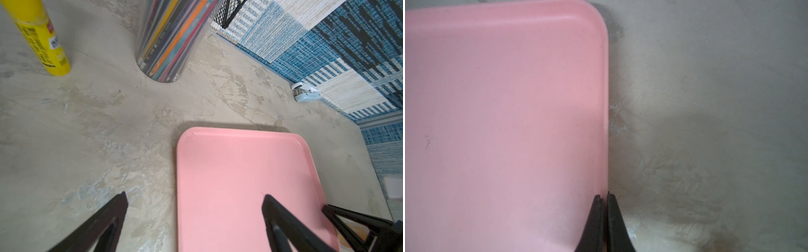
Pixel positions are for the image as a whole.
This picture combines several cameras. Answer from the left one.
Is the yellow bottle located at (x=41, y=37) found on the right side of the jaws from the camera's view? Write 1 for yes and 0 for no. 0
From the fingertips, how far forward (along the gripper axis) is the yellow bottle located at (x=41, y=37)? 3.4 inches.
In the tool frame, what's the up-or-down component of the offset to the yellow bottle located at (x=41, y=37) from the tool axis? 3.7 inches up.
